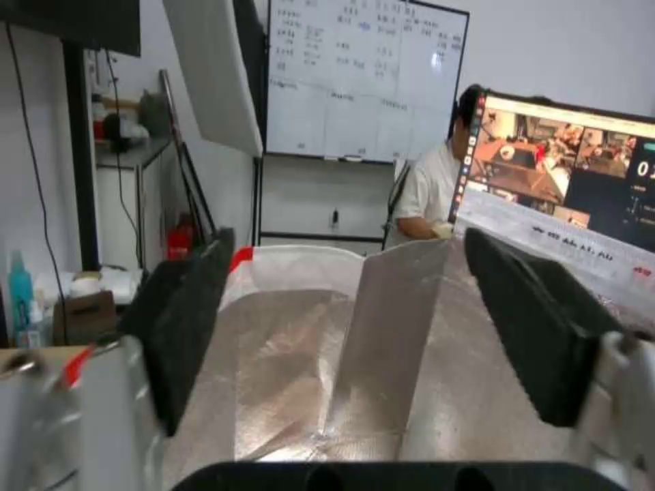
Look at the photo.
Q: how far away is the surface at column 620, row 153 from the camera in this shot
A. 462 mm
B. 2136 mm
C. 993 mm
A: C
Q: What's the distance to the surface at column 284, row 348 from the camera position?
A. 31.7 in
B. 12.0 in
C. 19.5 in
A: B
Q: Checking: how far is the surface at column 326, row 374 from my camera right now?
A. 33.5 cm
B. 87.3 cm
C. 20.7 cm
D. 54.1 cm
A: A
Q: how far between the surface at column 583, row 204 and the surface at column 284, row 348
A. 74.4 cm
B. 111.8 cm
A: B
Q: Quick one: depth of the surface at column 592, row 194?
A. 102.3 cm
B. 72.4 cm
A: A
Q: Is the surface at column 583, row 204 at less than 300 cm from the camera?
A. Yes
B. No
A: A
